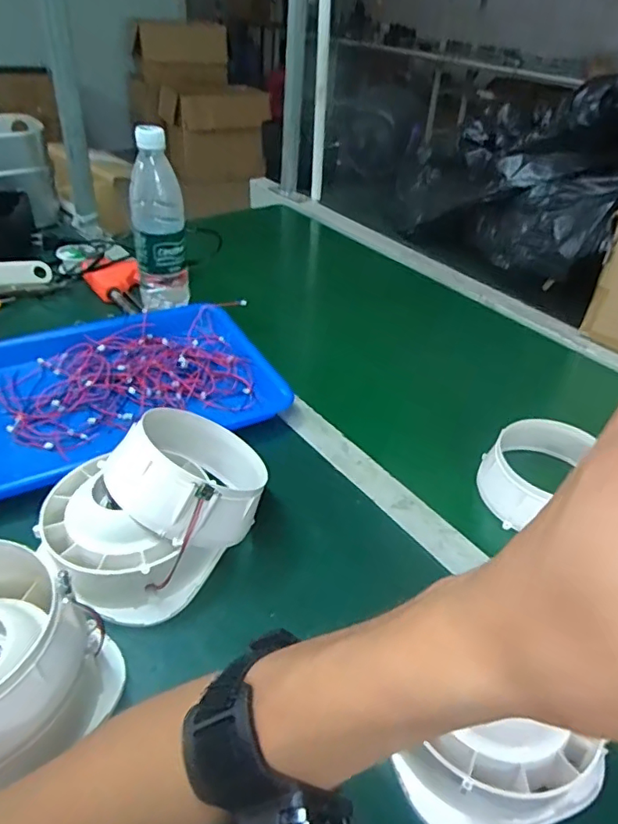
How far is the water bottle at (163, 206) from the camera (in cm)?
69.1
